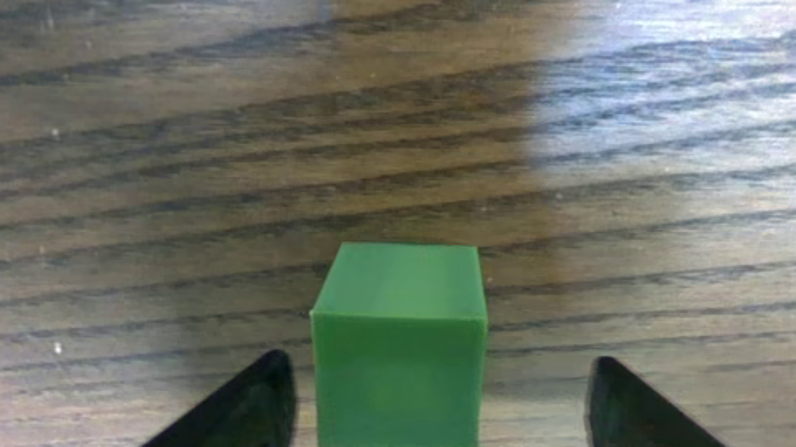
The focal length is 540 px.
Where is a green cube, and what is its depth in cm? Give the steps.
Position in the image: (399, 312)
Edges: (312, 345), (484, 349)
Size in pixels = sqrt((484 - 312)^2 + (349 - 345)^2) = 172 px
Actual size ≈ 2.6 cm
Distance from the camera = focal length * actual size / size in pixels = 540 * 2.6 / 172 = 8.2 cm
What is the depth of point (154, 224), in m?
0.102
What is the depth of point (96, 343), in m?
0.110
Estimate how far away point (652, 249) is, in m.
0.104
